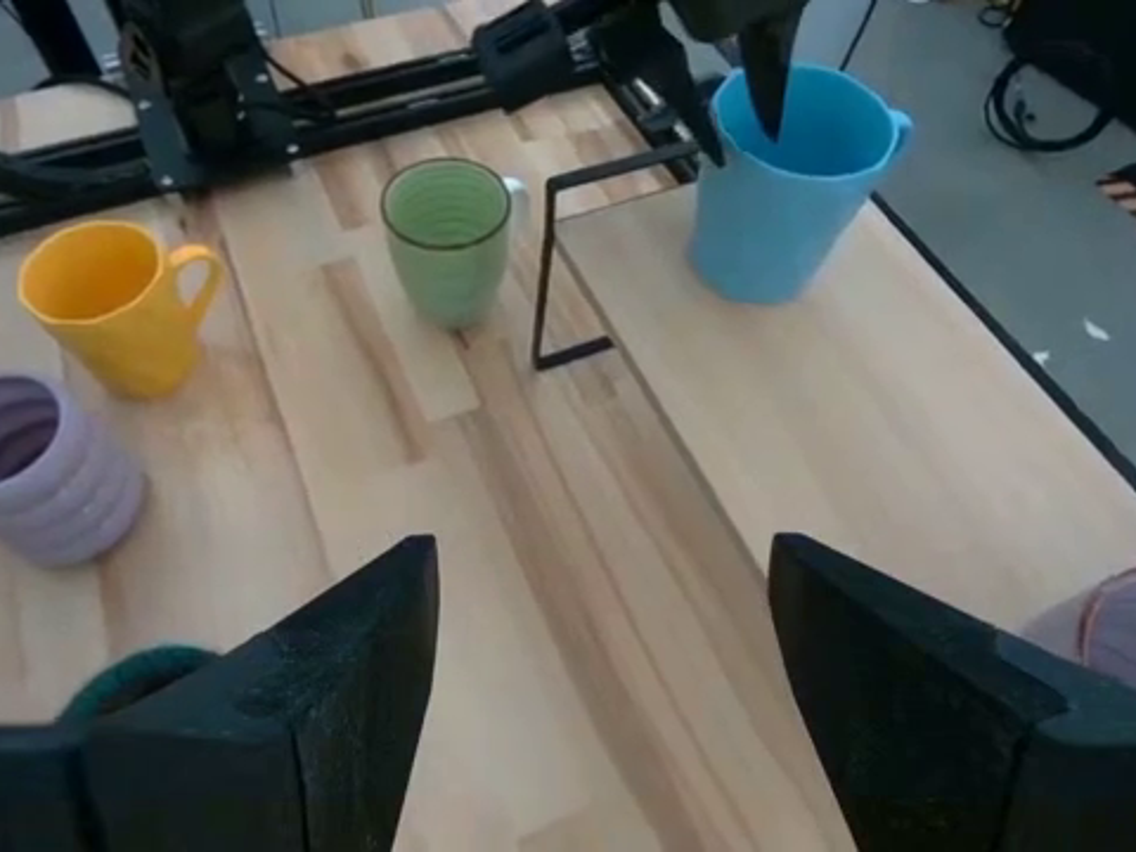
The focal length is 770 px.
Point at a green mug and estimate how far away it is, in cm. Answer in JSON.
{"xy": [448, 202], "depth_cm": 55.4}
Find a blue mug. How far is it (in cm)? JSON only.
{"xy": [779, 202], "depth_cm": 36.3}
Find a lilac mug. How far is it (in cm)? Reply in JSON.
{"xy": [22, 481], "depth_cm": 40.6}
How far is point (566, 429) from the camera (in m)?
0.555
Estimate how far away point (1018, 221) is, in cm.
191.5
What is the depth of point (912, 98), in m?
2.160
